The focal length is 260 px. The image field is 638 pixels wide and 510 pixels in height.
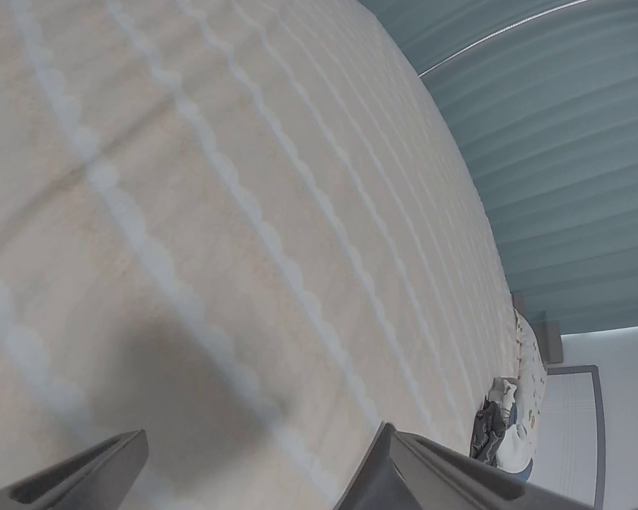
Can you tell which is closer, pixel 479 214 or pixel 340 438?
pixel 340 438

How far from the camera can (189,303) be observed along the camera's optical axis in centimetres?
12.6

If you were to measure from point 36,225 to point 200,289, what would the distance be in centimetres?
9.0

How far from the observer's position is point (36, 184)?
0.083 metres

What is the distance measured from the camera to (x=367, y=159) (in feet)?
1.093

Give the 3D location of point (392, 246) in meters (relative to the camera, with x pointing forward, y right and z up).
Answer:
(0.313, 0.086, 0.011)

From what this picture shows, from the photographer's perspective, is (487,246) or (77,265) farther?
(487,246)

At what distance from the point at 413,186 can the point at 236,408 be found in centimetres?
41.5

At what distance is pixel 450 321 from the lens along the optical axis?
16.24 inches

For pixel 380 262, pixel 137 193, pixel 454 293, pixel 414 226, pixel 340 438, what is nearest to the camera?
pixel 137 193

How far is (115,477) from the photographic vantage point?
44mm

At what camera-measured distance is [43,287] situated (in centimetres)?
7.6

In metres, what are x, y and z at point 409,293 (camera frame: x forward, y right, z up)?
(0.316, 0.110, -0.043)

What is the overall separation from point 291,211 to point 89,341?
0.160 metres

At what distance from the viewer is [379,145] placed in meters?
0.377

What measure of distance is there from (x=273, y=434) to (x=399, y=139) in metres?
0.483

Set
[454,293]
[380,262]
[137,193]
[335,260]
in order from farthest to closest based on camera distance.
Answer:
[454,293], [380,262], [335,260], [137,193]

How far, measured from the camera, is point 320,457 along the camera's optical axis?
15.8 cm

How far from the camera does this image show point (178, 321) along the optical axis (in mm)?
119

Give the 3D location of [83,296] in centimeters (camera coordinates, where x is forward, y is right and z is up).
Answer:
(8.8, -10.4, -1.4)

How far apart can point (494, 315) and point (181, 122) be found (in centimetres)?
90.9

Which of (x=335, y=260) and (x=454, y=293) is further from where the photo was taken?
(x=454, y=293)

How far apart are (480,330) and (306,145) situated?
57.8 cm
